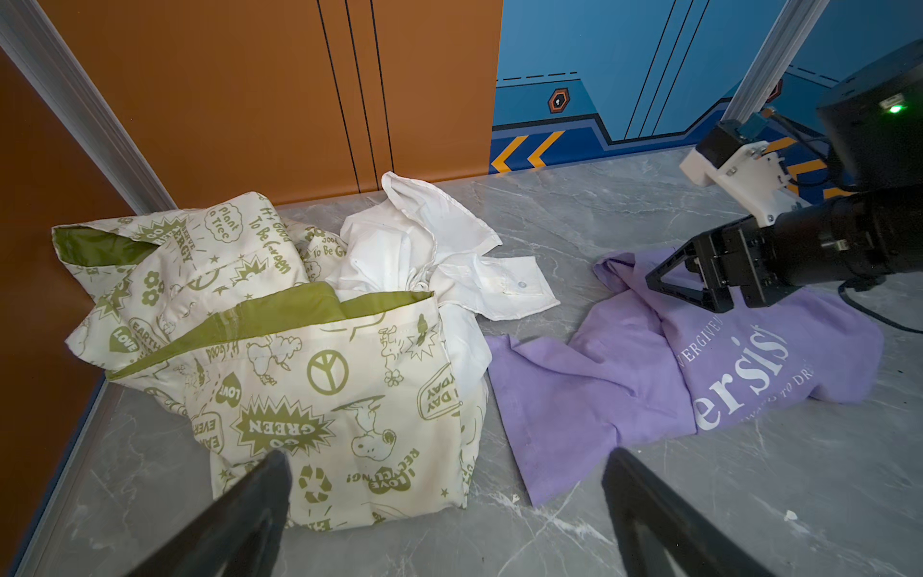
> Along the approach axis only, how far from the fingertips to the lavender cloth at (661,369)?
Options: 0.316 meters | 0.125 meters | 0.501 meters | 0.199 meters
0.199 meters
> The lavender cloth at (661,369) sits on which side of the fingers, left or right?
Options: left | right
right
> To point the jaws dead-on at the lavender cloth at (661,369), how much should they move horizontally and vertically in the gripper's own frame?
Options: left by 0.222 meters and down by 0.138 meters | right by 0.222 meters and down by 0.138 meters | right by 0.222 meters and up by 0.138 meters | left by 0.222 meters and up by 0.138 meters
right by 0.222 meters and down by 0.138 meters
